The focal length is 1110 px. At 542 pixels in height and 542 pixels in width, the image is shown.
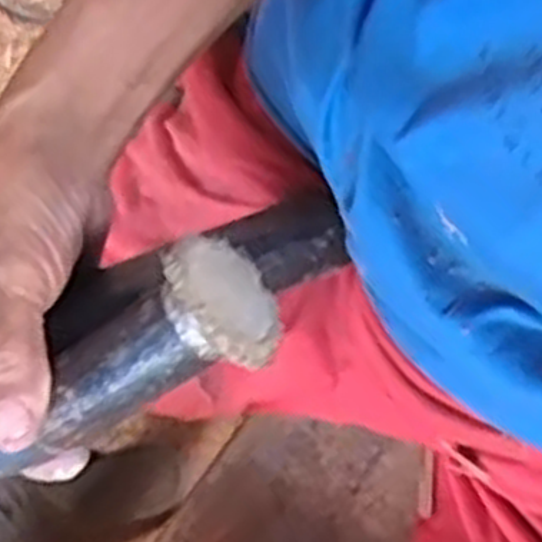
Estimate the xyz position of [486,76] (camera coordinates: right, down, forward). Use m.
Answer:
(0.077, -0.069, 0.388)

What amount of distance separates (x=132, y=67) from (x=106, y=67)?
0.01 meters

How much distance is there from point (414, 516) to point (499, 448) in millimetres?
139

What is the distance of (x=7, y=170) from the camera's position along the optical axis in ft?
1.37

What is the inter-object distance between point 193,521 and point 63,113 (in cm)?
29.7

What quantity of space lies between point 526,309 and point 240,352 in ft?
0.50

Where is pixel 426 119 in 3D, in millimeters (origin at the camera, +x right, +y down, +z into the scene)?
(59, -57, 413)

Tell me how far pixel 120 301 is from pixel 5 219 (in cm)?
7.1

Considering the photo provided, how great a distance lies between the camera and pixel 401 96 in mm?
432

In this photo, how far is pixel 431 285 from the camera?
476 millimetres

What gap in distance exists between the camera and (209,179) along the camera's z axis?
0.60 metres

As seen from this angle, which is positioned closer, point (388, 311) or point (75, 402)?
point (75, 402)

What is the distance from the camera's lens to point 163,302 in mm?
377

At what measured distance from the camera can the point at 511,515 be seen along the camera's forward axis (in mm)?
546

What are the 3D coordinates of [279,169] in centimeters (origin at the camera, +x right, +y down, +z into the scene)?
(0.4, -5.2, 56.4)

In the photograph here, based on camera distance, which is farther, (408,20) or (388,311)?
(388,311)

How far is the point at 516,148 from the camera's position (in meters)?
0.39

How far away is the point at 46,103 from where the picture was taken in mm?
440

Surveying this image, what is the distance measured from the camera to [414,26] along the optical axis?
1.389ft

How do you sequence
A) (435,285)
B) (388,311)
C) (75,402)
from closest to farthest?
(75,402) → (435,285) → (388,311)

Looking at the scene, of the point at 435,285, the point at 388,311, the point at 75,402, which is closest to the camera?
the point at 75,402
